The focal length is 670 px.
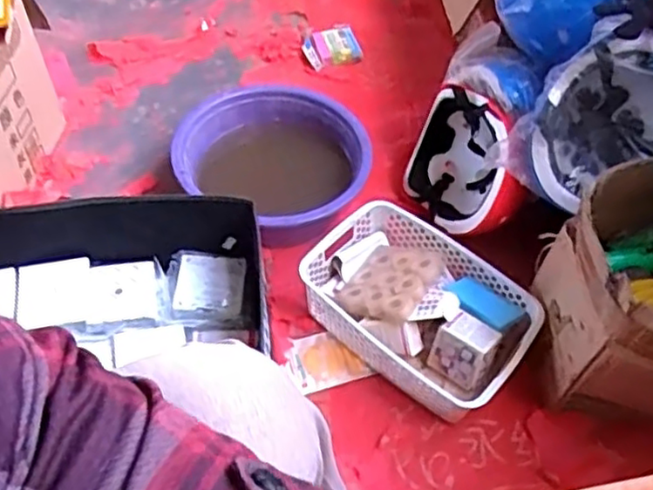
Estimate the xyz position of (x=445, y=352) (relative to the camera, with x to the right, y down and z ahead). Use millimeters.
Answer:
(151, 136, 839)

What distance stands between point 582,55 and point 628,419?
18.27 inches

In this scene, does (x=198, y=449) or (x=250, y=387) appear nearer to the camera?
(x=198, y=449)

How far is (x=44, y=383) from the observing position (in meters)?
0.287

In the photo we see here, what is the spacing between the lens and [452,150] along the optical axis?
106.8cm

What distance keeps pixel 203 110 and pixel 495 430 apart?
2.098ft

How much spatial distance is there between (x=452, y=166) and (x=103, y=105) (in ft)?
2.144

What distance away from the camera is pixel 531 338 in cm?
84.1

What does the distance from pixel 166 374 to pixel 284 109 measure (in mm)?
807

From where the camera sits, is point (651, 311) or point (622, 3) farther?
point (622, 3)

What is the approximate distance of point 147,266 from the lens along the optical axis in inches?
36.44

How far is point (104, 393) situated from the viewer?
30.0cm

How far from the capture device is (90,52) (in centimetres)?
128.7

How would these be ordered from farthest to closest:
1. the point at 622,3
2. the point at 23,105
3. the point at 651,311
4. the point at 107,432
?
the point at 23,105, the point at 622,3, the point at 651,311, the point at 107,432

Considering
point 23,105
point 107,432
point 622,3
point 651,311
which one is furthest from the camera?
point 23,105

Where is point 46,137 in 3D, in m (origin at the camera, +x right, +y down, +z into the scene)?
(-0.472, -0.182, 1.142)

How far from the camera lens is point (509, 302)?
2.893 ft

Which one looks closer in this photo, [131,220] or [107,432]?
[107,432]

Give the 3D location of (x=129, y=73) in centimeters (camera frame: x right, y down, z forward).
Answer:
(-38.0, -33.2, 130.0)

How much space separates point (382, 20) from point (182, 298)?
2.724 feet

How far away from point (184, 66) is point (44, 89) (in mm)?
285

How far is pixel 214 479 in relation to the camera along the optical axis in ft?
0.958

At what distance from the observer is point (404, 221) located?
0.969 metres
